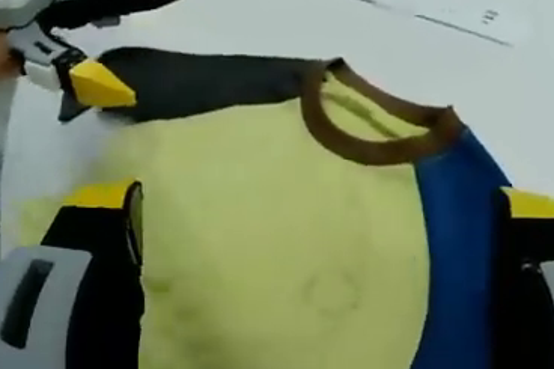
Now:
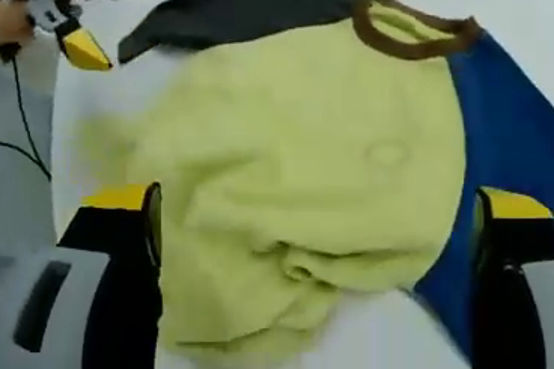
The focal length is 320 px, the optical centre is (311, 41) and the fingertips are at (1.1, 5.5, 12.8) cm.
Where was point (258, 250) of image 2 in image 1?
out of view
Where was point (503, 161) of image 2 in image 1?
[473, 307]
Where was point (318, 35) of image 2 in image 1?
[260, 119]
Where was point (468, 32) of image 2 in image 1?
[446, 126]
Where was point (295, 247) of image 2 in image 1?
out of view
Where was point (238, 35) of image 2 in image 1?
[177, 108]
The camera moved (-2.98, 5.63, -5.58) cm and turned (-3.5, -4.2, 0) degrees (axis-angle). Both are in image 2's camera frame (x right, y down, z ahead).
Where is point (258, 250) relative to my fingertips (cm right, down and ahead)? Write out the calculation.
In image 1: out of view, so can't triangulate
Estimated depth ≈ 15.8 cm
Right of the camera ≈ -3.1 cm
Down from the camera ≈ 12.3 cm
From the fingertips = (right, down, depth) - fingertips = (-3.1, 12.3, 15.8) - (1.1, 5.5, 12.8) = (-4.2, 6.8, 3.0) cm
Would closing now pinch that exact spot? no
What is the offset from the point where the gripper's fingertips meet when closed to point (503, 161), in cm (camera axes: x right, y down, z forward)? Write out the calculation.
In image 1: (473, 307)
Lens distortion: too large to triangulate
Estimated depth ≈ 16.9 cm
Right of the camera ≈ 12.4 cm
Down from the camera ≈ 7.7 cm
From the fingertips = (right, down, depth) - fingertips = (12.4, 7.7, 16.9) - (1.1, 5.5, 12.8) = (11.3, 2.2, 4.1) cm
Would closing now pinch that exact spot? no
